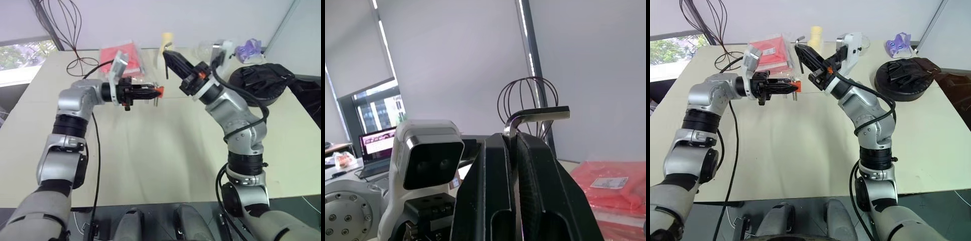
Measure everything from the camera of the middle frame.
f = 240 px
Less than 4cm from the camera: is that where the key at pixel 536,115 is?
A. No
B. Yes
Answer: A
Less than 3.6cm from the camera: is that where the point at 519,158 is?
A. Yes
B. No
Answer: B
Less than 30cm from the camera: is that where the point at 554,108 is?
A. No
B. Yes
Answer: B
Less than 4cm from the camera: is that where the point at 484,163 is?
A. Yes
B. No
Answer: B
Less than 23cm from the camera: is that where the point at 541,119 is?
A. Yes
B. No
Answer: A
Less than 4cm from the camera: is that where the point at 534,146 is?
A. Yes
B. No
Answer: B
